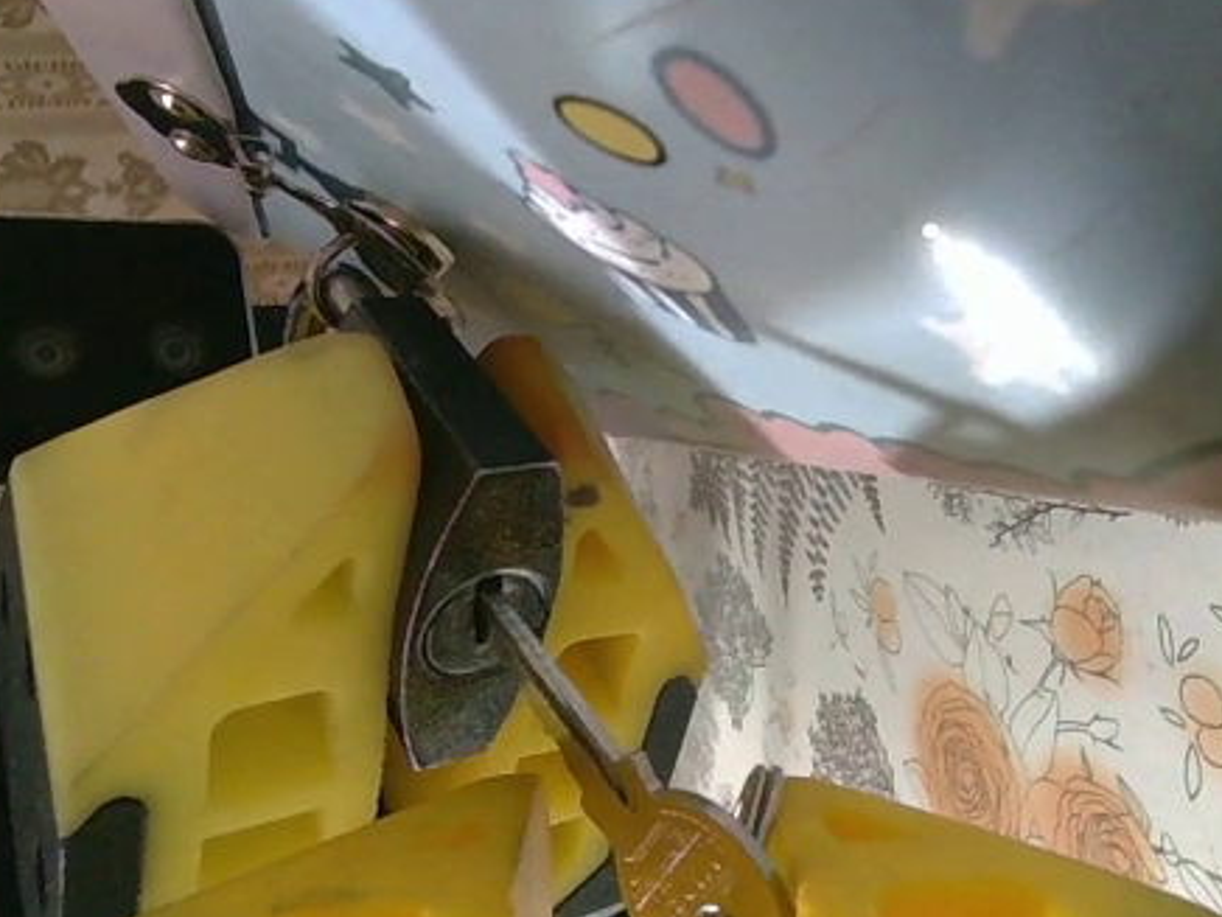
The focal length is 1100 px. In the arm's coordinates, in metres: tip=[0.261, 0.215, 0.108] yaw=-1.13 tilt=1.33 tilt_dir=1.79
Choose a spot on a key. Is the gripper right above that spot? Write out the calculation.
Key: pixel (690, 865)
Going straight down, the gripper lands at: (652, 825)
Error right in the picture ≈ 0.012 m
Error up in the picture ≈ 0.004 m
Picture right, in the arm's axes = (cos(yaw), sin(yaw)) = (cos(-1.13), sin(-1.13)) = (0.427, -0.904)
Picture up, in the arm's axes = (-sin(yaw), cos(yaw)) = (0.904, 0.427)
Move = error right × picture right + error up × picture up = 0.012 × (0.427, -0.904) + 0.004 × (0.904, 0.427) = (0.009, -0.009) m
Target = tip + move = (0.261, 0.215) + (0.009, -0.009) = (0.270, 0.206) m
Distance to move = √(0.009² + (-0.009)²) = 0.013 m
Lined up (within 0.02 m)? 0.013 < 0.02, so yes
